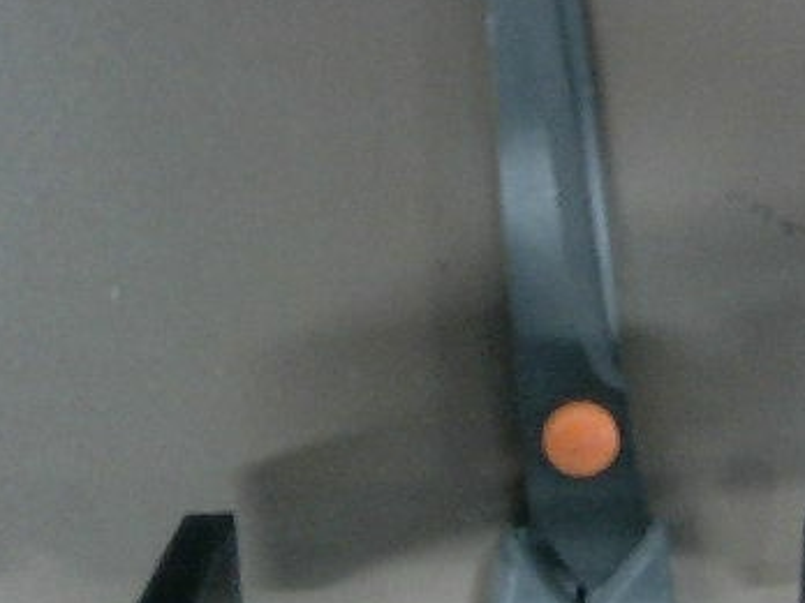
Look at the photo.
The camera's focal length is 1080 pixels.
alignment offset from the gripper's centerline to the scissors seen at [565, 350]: Right: 5 millimeters, up: 32 millimeters
